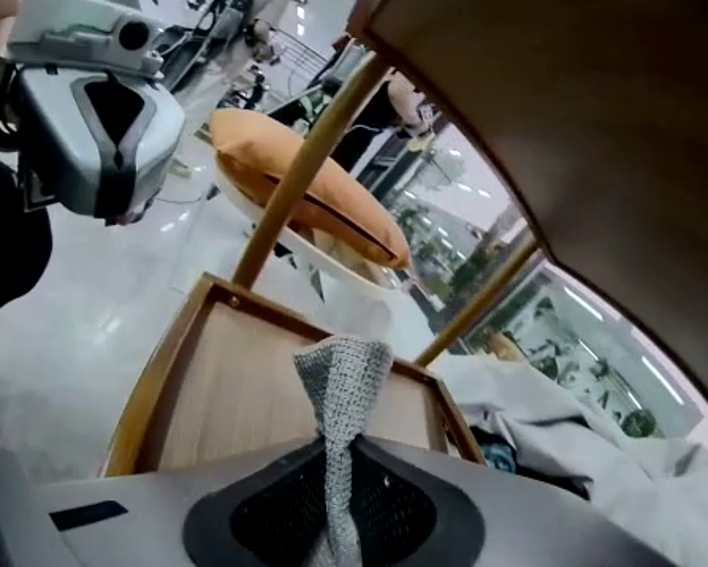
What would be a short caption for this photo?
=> Robot gripper pinching grey cloth
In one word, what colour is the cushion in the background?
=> Orange
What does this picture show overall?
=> A gripper holds a piece of grey textured cloth near a wooden shelf, with another robotic gripper, a cushion on a white seat and a bright indoor space beyond.
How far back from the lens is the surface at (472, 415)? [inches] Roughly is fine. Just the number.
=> 15
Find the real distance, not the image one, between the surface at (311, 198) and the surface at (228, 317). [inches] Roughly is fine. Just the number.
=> 11
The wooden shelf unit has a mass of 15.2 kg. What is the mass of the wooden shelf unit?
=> The wooden shelf unit has a mass of 15.2 kg.
